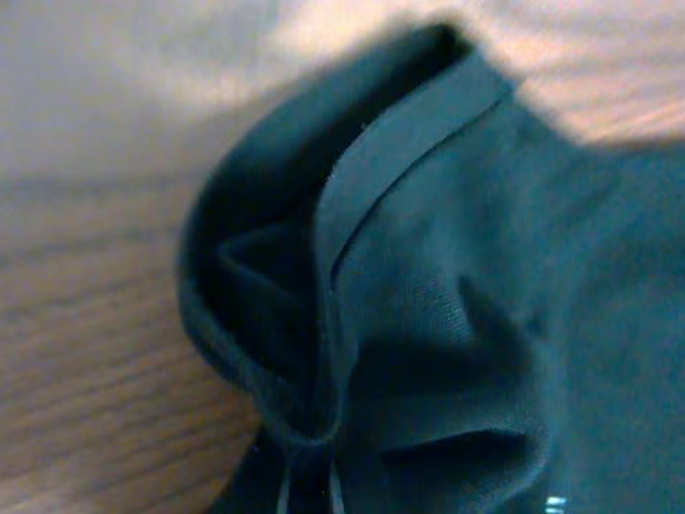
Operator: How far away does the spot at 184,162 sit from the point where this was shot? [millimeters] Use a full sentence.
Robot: Relative to the camera, the spot at 184,162 sits at a depth of 129 mm.
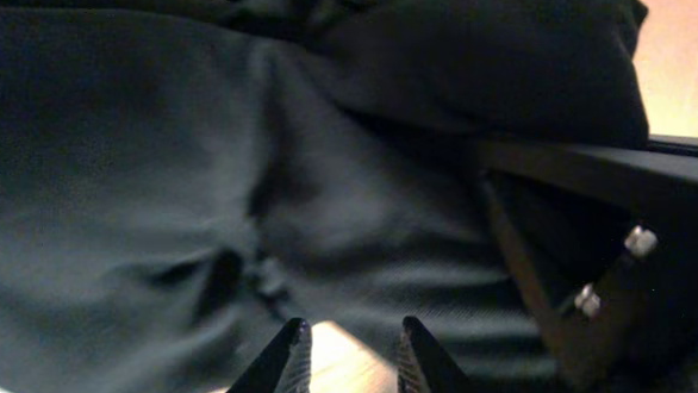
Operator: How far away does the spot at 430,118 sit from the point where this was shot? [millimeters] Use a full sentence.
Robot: Relative to the camera, the spot at 430,118 sits at a depth of 154 mm.
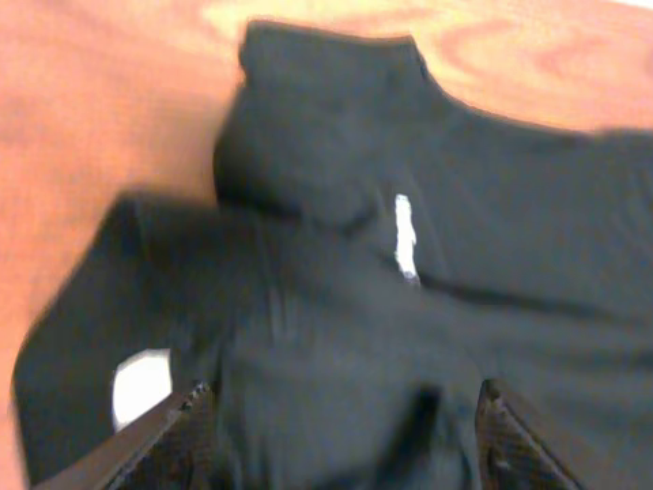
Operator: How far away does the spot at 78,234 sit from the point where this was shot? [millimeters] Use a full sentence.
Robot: Relative to the camera, the spot at 78,234 sits at a depth of 241 mm.
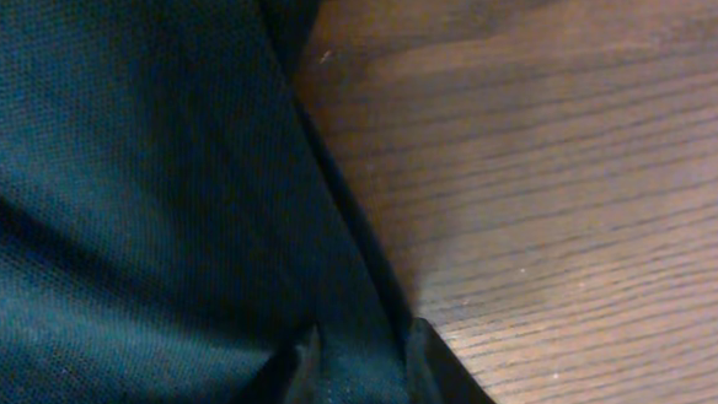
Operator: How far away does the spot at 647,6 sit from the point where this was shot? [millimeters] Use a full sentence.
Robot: Relative to the camera, the spot at 647,6 sits at a depth of 80 mm.
